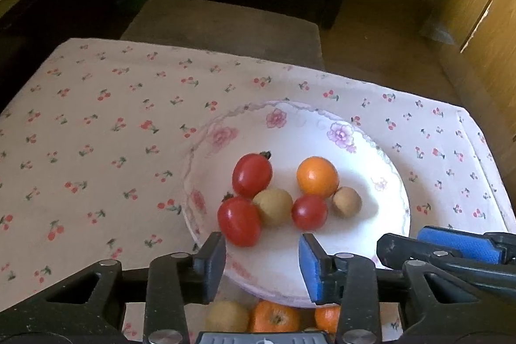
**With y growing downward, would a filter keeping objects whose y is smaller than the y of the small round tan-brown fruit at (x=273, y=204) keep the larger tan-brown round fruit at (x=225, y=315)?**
No.

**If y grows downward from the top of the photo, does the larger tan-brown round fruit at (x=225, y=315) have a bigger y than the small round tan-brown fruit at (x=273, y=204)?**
Yes.

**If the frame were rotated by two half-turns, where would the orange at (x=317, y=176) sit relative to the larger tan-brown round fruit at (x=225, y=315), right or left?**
Right.

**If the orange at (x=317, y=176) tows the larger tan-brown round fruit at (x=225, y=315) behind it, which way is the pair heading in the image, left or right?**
Right.

